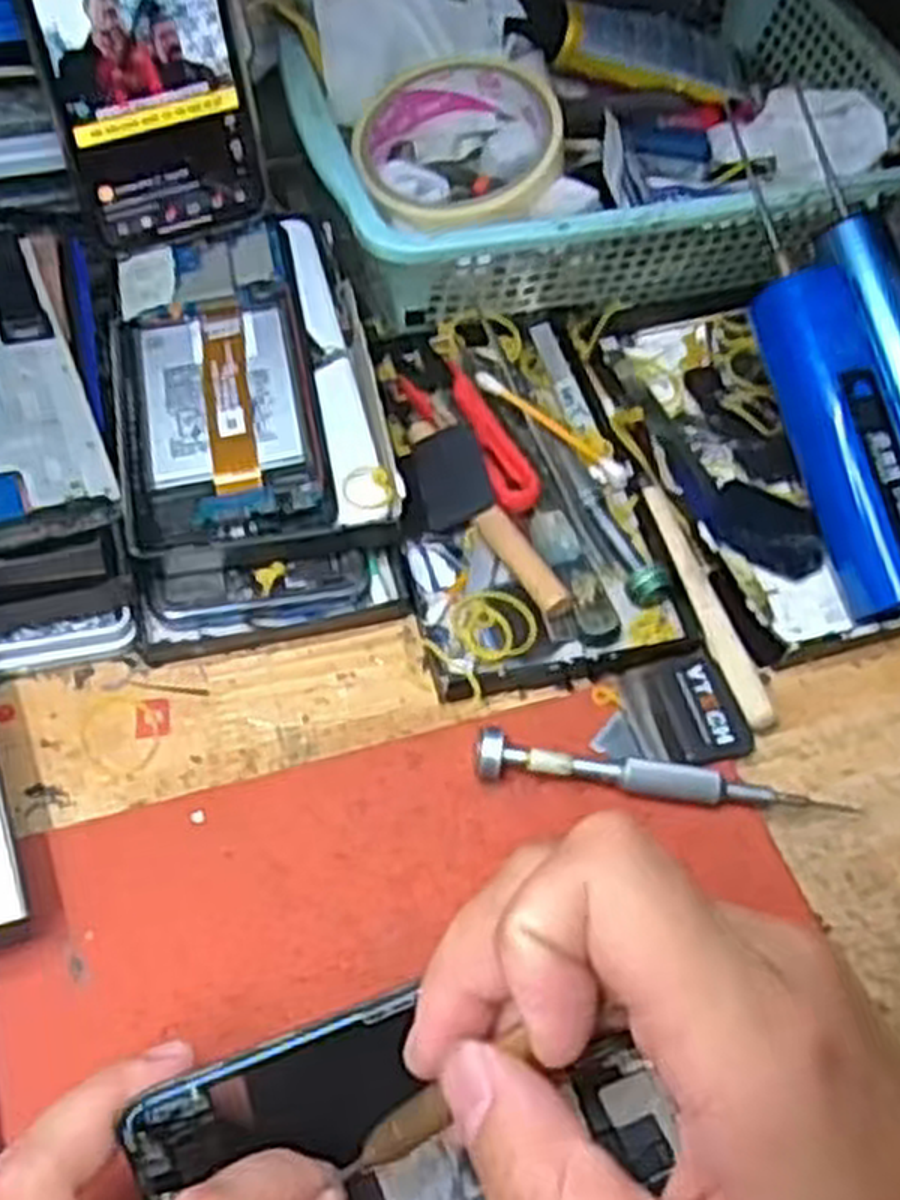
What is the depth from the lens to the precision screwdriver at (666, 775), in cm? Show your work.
Edge pixels: (474, 762), (857, 809)
True size across the line of sight ≈ 12.8 cm
Size in pixels = √((857 − 474)² + (809 − 762)²) = 386 px
Focal length ≈ 1180 px
Depth = focal length × true size / size in pixels = 1180 × 12.8 / 386 = 39.1 cm
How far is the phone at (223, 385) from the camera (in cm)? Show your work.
Edge pixels: (198, 240), (236, 540)
True size across the line of sight ≈ 12.0 cm
Size in pixels = √((236 − 198)² + (540 − 240)²) = 302 px
Depth = focal length × true size / size in pixels = 1180 × 12.0 / 302 = 46.9 cm
